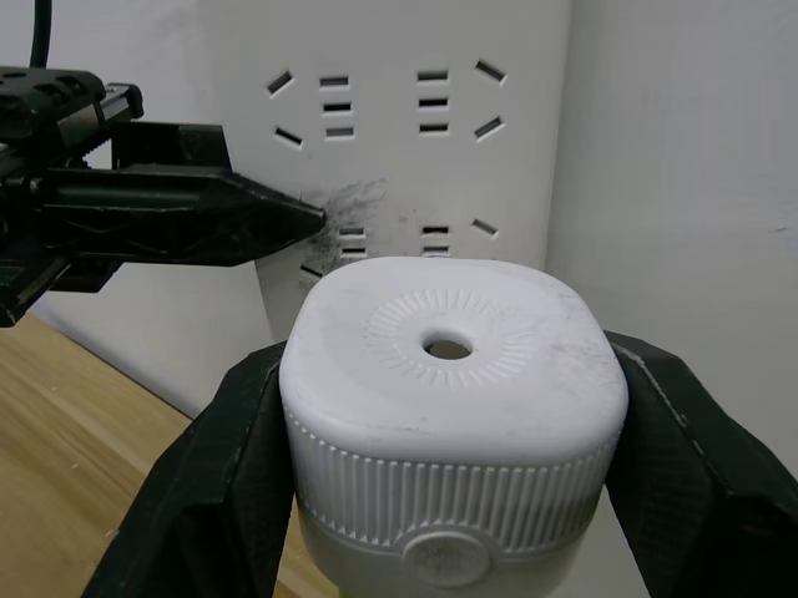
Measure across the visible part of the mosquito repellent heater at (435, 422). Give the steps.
Real size ≈ 4.9 cm
Opposite edges: (286, 422), (624, 422)
Size in the image = 624 - 286 = 338 px
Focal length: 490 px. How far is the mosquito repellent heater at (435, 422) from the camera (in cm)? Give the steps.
Depth = focal length × real size / size in the image = 490 × 4.9 / 338 = 7.1 cm
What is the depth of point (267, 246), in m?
0.144
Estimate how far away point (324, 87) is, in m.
0.133
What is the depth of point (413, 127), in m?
0.135
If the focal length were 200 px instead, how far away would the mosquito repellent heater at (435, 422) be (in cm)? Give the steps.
Depth = focal length × real size / size in the image = 200 × 4.9 / 338 = 2.9 cm
